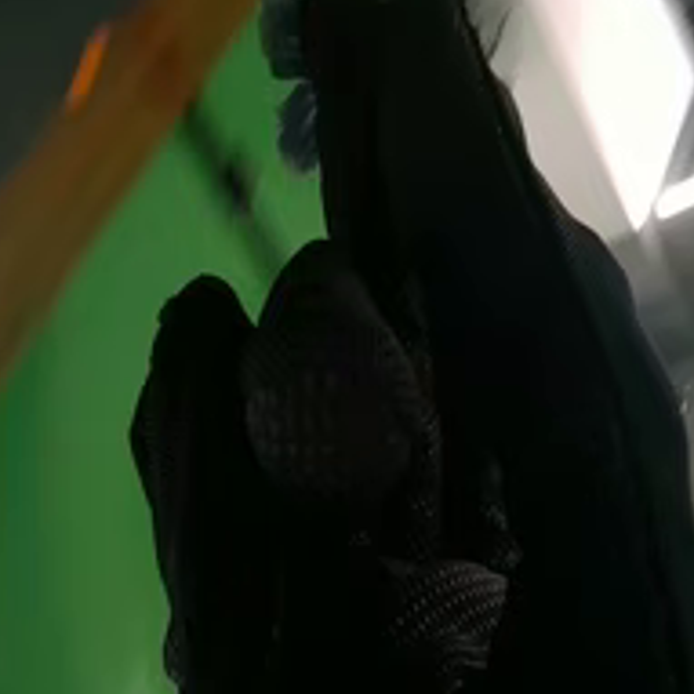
Operator: Is point (187, 81) nearer than 70 centimeters to the camera or not?
Robot: Yes.
Operator: Give the depth of point (107, 114) relative to the camera.
Robot: 28.9 centimeters.
Operator: Quick one: depth of point (121, 179)?
Robot: 35.8 centimeters.
Operator: Kindly provide the distance between point (103, 663) and point (187, 81).
Robot: 99.4 centimeters.
Operator: Which is further off, point (49, 114) or point (103, 663)?
Robot: Point (103, 663).
Operator: Depth to point (78, 99), please.
Robot: 25.3 centimeters.
